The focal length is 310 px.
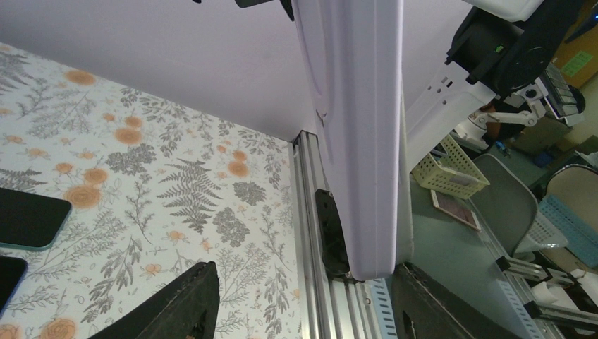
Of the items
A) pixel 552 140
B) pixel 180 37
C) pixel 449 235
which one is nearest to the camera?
pixel 180 37

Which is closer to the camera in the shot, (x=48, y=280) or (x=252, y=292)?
(x=48, y=280)

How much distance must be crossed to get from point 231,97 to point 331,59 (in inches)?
27.00

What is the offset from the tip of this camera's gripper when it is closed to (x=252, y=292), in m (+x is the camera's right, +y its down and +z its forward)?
(-0.067, 0.134, 0.322)

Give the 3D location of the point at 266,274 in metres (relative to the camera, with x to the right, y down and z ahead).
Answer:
(-0.049, 0.155, 0.448)

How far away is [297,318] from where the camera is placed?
418mm

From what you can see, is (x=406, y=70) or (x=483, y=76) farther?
(x=406, y=70)

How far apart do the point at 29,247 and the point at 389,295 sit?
1.653ft

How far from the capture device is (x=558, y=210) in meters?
1.332

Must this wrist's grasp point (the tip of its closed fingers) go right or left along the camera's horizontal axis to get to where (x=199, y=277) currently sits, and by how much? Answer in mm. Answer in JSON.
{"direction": "left", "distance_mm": 28}

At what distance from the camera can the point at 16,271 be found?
30.9cm

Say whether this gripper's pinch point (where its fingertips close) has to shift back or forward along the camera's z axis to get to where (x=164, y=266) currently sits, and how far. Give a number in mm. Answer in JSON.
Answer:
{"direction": "forward", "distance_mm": 293}

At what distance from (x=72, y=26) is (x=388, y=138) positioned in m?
0.743

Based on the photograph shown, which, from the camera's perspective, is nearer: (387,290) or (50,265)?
(50,265)

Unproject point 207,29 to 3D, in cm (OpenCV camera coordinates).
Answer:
(-18.8, -28.1, 61.5)

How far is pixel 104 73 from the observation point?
2.090 ft

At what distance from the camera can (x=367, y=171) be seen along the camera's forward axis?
72 mm

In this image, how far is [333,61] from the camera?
0.063m

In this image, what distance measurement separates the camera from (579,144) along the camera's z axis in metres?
4.485

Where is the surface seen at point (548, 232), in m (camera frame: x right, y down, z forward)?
(0.879, 0.227, 1.070)

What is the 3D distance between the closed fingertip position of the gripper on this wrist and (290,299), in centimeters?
37.4

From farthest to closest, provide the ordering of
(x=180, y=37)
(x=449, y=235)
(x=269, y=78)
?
1. (x=449, y=235)
2. (x=269, y=78)
3. (x=180, y=37)

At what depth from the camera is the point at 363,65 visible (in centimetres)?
6.1

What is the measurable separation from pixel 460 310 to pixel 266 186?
53.3 centimetres

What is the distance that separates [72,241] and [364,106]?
42.2 cm

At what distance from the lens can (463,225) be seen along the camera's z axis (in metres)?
0.818

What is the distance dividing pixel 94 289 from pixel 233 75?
19.39 inches
